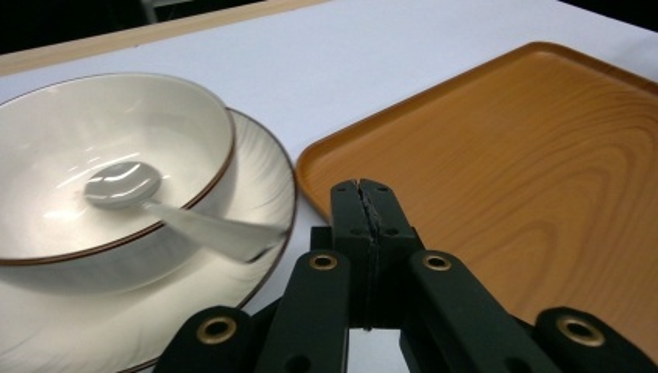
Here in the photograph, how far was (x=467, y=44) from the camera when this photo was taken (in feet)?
1.342

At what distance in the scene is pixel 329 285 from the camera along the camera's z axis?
0.212 feet

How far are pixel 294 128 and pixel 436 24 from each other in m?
0.289

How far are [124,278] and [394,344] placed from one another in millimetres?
124

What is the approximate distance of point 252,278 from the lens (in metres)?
0.156

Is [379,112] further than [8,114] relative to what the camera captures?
Yes

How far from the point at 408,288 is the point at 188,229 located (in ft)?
0.308

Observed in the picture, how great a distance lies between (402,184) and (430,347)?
7.13 inches

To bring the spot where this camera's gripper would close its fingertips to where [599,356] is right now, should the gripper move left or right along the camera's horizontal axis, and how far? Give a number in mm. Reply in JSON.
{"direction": "right", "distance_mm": 31}

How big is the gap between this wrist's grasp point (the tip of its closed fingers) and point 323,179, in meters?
0.125

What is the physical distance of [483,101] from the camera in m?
0.319

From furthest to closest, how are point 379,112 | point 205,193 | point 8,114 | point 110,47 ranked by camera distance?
point 110,47
point 379,112
point 8,114
point 205,193

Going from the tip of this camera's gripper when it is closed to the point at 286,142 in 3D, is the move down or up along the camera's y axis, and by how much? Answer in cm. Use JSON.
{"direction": "up", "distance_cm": 4.3}

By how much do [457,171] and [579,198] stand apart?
0.087 m

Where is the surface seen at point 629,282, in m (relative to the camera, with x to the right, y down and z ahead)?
(0.175, 0.055, 0.195)

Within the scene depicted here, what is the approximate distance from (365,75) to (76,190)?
0.874 ft

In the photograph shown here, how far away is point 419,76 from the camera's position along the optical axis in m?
0.350

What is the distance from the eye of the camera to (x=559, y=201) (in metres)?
0.235

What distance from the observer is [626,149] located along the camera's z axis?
11.05 inches

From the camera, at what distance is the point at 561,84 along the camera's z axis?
35.1 cm

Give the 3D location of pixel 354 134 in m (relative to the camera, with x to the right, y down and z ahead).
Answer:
(0.020, -0.041, 0.266)

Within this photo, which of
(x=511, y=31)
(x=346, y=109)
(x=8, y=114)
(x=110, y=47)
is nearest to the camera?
(x=8, y=114)

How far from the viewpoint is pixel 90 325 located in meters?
0.152

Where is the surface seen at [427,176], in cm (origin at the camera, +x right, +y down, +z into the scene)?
(7.1, -0.8, 24.5)

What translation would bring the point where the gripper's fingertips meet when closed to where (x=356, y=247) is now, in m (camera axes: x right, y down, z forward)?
(-0.003, 0.007, -0.035)

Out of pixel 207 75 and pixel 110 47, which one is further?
pixel 110 47

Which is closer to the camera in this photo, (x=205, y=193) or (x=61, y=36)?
(x=205, y=193)
